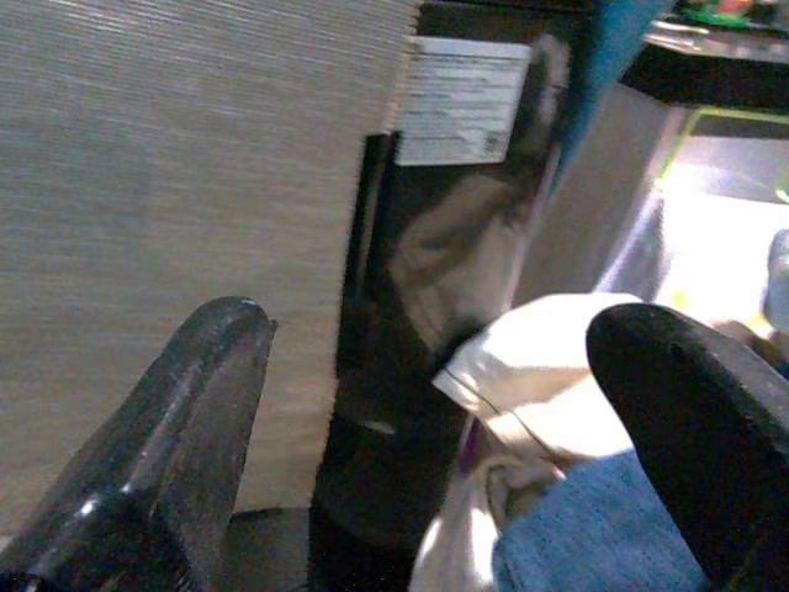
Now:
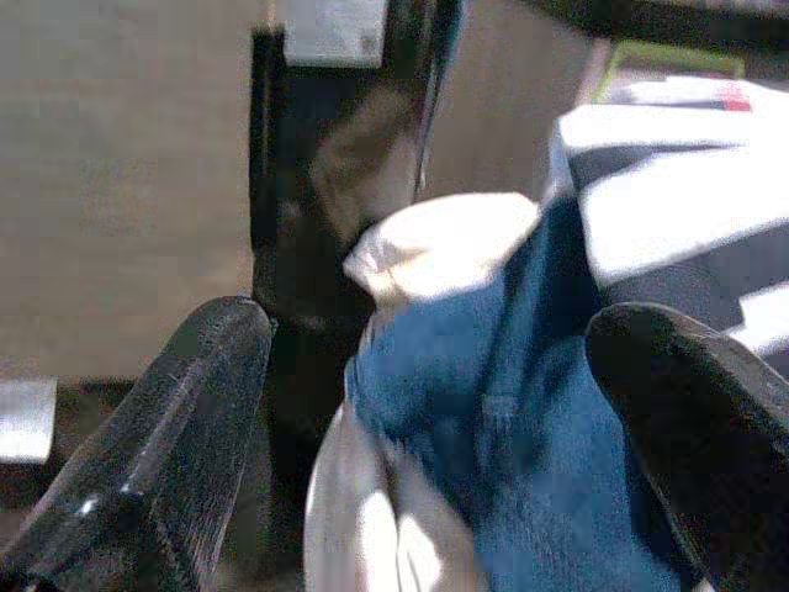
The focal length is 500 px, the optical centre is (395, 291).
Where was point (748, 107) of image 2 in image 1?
out of view
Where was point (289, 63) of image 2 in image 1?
[399, 165]
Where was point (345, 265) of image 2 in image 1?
[436, 384]
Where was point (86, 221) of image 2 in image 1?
[147, 356]
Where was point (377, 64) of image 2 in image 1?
[497, 161]
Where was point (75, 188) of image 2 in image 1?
[137, 320]
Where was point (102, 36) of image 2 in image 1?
[190, 149]
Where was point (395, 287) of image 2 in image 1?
[527, 433]
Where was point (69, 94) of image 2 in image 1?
[142, 216]
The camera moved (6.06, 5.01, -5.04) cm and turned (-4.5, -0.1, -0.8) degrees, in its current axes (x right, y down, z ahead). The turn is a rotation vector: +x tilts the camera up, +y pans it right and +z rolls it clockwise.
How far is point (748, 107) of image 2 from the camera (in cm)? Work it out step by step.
Match in image 1: out of view, so can't triangulate
Estimated depth ~ 20.0 cm
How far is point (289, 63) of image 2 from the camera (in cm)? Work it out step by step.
Match in image 1: (399, 165)
Lens distortion: small
With the camera's turn undone = (399, 165) rotated by (4.5, 0.1, 0.8) degrees = (402, 122)
Disparity in x = 402 - 289 = 113 px
Pixels from centre = 402 - 395 = 7 px
Depth = (focal length * move right - pixels from centre * move ahead) / disparity = (500 * 6.06 - 7 * (-5.04)) / 113 = (3030 - (-35.28)) / 113 = 3065.28 / 113 = 27.1 cm
